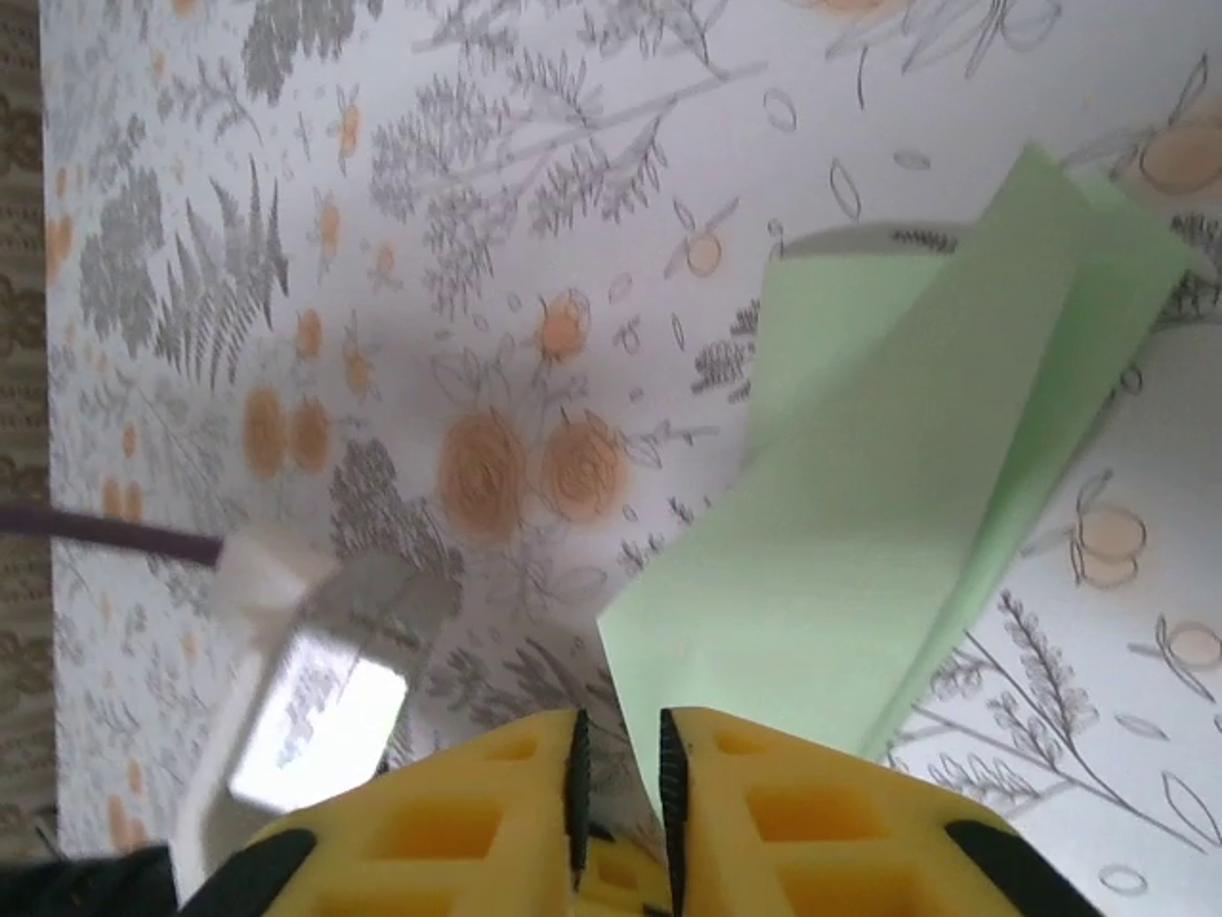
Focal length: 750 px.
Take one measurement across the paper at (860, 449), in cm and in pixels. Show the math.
Actual size ≈ 15.2 cm
Edge pixels: (643, 768), (1054, 168)
Size in the image = √((1054 − 643)² + (768 − 168)²) = 727 px
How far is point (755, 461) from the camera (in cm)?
15.3
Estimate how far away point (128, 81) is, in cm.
42.1
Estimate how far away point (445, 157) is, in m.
0.234
